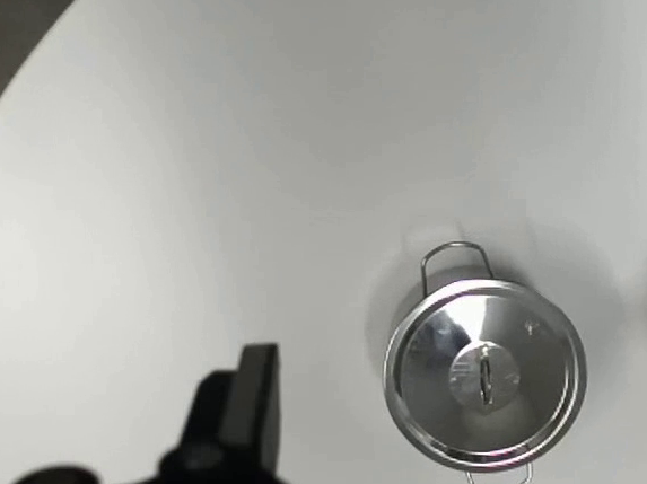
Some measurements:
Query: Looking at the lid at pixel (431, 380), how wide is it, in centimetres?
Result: Just about 10.1 cm.
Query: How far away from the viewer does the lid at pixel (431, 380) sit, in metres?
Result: 0.423 m or so.
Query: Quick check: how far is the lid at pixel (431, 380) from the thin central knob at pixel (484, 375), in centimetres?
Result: About 2.7 cm.
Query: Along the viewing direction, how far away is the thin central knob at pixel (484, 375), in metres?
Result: The depth is 0.419 m.
